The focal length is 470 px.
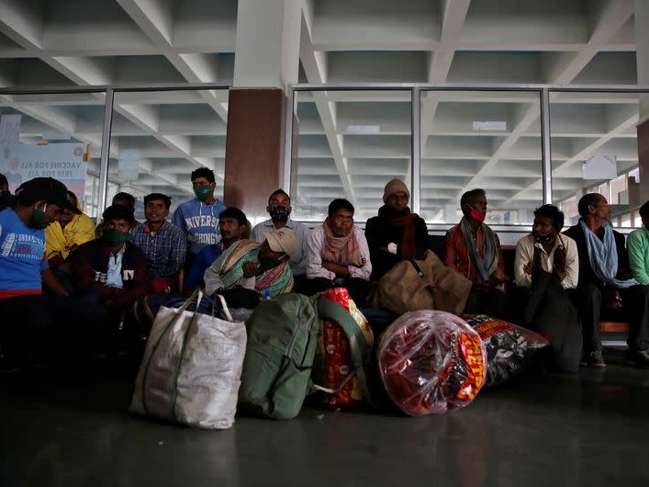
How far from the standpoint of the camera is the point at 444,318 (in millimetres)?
2190

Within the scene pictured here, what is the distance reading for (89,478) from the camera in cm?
135

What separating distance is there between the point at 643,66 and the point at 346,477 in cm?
604

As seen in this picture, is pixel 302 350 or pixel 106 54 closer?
pixel 302 350

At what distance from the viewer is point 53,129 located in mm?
5926

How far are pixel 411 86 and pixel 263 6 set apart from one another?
1.72 metres

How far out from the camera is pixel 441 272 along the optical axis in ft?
10.5

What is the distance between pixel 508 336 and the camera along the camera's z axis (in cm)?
278

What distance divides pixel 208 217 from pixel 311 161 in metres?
2.37

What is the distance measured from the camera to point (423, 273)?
3.11 meters

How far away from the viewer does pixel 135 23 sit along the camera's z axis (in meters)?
7.38

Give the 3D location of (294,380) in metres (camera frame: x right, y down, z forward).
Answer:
(-0.13, 0.58, 2.00)

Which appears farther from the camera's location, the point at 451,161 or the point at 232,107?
the point at 451,161

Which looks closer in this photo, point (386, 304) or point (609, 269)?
point (386, 304)

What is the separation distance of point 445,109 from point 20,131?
607 centimetres

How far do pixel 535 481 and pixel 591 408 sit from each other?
110 cm

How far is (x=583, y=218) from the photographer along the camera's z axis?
12.7 feet

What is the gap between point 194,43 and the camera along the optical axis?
7.26 m

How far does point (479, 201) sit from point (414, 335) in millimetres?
2271

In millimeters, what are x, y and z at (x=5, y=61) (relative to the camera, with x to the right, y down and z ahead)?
(-5996, -3424, 9045)

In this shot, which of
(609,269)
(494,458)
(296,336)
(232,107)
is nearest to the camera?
(494,458)

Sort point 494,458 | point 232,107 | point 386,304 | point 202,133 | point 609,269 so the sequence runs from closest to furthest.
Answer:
1. point 494,458
2. point 386,304
3. point 609,269
4. point 232,107
5. point 202,133

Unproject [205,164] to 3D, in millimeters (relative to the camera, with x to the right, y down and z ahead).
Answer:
(-2629, -1732, 10519)
